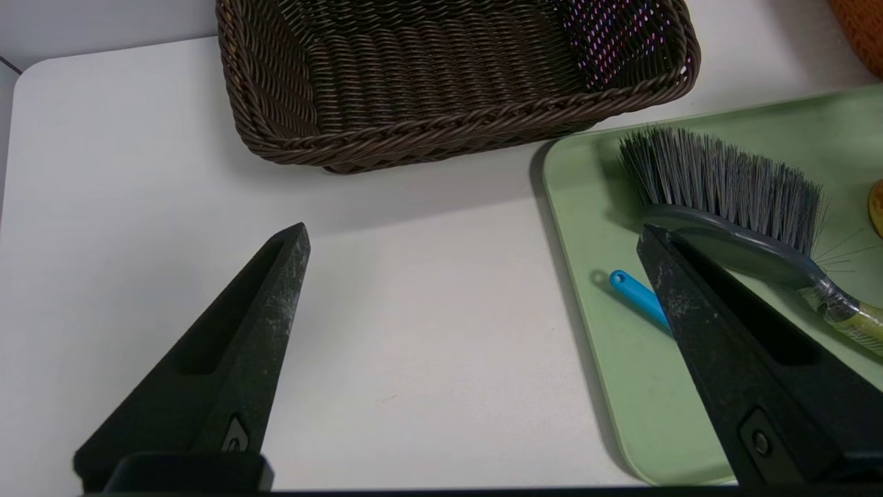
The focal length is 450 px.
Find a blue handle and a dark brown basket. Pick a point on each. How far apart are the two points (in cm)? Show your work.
Blue handle: at (638, 296), depth ≈ 31.7 cm
Dark brown basket: at (448, 76), depth ≈ 38.4 cm
Offset across the image ≈ 22.8 cm
Depth offset = 38.4 - 31.7 = 6.7 cm
Straight-line distance = √(offset across the image² + depth offset²) = √(22.8² + 6.7²) = 23.8 cm
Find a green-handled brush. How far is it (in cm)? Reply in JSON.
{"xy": [731, 200], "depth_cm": 31.3}
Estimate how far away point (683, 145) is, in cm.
31.7
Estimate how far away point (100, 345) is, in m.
0.322
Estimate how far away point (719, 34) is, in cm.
41.9
